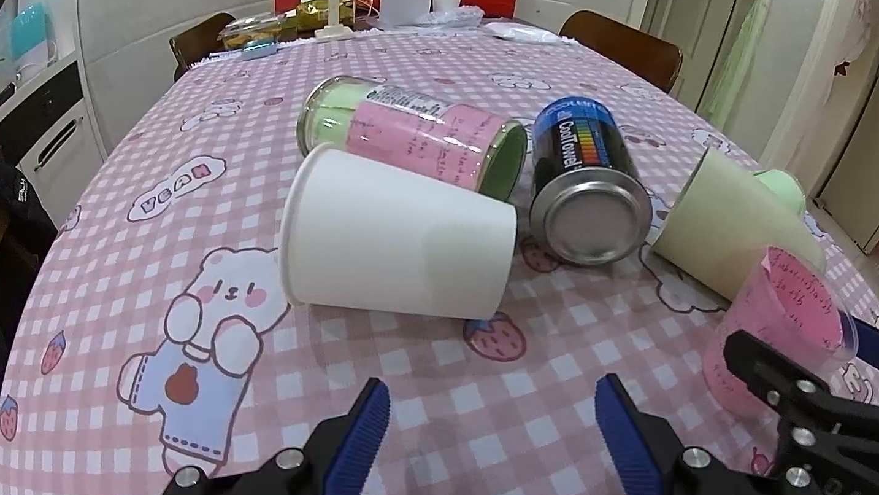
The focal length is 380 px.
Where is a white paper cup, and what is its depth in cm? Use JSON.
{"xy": [369, 236], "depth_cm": 13.1}
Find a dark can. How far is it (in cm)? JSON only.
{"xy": [591, 206], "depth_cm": 17.6}
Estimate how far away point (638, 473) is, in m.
0.076
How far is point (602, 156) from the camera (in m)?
0.173
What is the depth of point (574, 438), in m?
0.144
